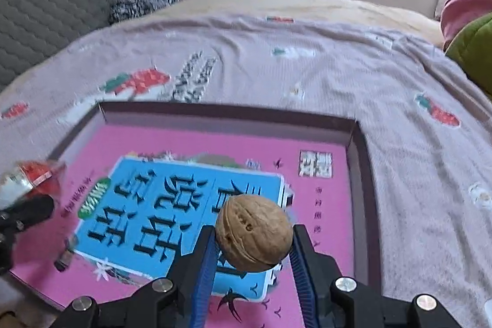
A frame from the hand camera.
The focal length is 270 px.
Please work out how wide the walnut is.
a: 4.6 centimetres b: 3.1 centimetres
b
